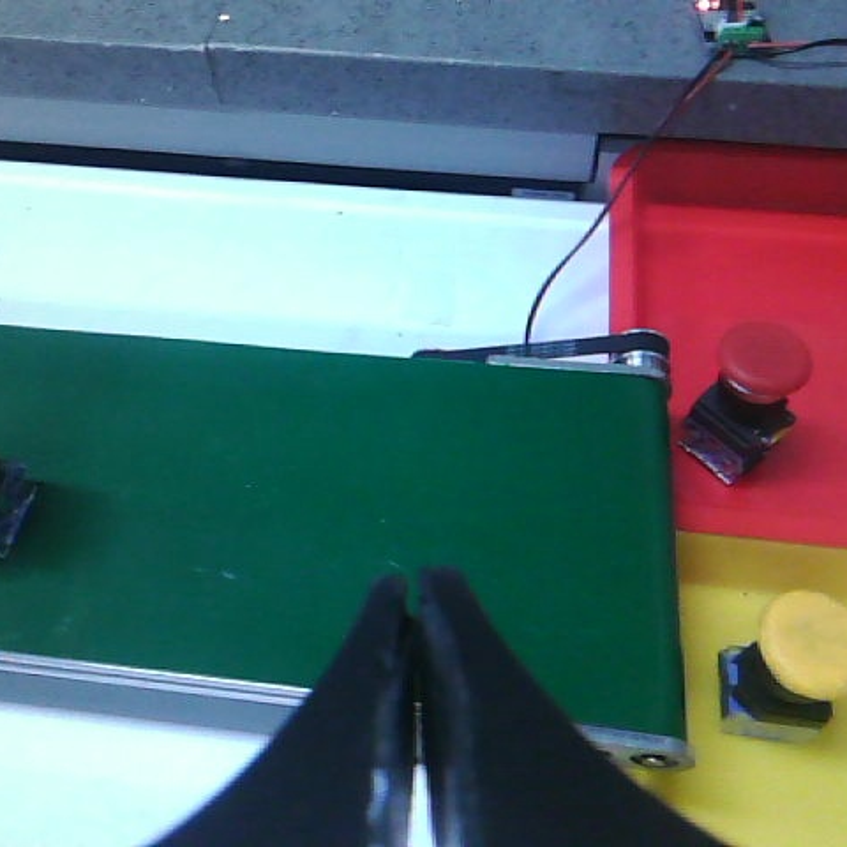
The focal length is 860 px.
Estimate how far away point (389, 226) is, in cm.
53.2
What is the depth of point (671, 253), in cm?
50.4
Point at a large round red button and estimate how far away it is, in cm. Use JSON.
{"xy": [763, 357], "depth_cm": 36.2}
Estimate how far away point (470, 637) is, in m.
0.092
